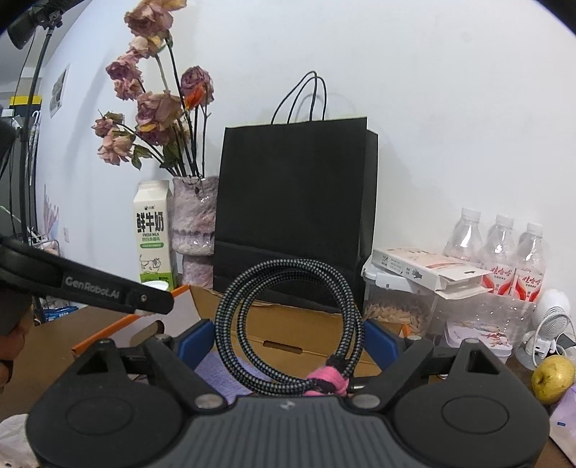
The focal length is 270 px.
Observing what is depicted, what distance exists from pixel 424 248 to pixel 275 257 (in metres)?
0.248

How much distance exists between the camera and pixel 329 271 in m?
0.153

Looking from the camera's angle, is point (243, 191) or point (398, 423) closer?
point (398, 423)

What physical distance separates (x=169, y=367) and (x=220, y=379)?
0.825 ft

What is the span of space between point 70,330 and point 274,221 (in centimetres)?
40.6

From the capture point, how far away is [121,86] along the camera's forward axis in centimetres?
38.5

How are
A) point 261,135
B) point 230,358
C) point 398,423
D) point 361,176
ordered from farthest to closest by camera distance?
point 261,135 > point 361,176 > point 230,358 > point 398,423

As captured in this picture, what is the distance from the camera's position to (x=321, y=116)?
17.03 inches

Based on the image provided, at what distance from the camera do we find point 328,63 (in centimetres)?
39.7

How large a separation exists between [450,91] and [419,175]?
16.8 cm

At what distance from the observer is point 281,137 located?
36.8 cm

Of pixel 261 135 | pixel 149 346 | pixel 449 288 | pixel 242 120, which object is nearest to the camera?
pixel 149 346

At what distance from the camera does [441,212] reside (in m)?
0.381

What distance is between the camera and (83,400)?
44mm

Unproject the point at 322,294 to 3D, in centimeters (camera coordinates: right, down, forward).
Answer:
(4.7, 5.0, 38.2)

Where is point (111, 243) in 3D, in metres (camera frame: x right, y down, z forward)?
(-0.684, -0.061, 0.868)

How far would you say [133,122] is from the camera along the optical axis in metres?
0.678

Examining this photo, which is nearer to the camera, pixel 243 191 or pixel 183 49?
pixel 243 191

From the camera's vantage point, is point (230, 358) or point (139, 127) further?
point (139, 127)

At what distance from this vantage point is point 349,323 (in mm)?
134

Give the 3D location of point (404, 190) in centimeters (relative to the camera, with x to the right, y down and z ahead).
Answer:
(19.0, -11.5, 40.3)

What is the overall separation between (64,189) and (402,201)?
5.314ft

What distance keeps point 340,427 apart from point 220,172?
17.39 inches
